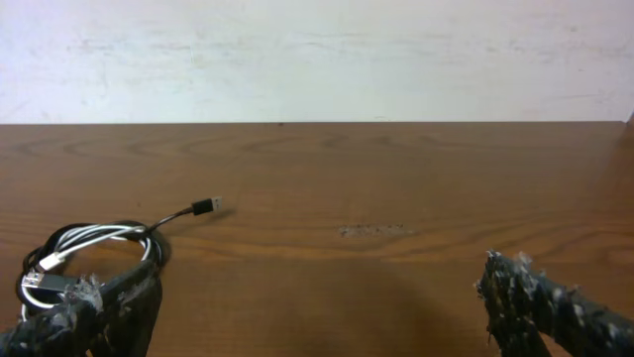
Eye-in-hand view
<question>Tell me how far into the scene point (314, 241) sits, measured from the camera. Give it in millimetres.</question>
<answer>348 mm.</answer>
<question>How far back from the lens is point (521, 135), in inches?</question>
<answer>22.0 in.</answer>
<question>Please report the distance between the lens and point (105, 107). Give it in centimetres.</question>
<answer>62.1 cm.</answer>
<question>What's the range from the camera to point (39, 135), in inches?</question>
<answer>23.3 in.</answer>
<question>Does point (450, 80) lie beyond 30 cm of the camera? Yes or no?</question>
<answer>Yes.</answer>
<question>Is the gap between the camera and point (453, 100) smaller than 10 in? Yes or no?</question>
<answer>No.</answer>
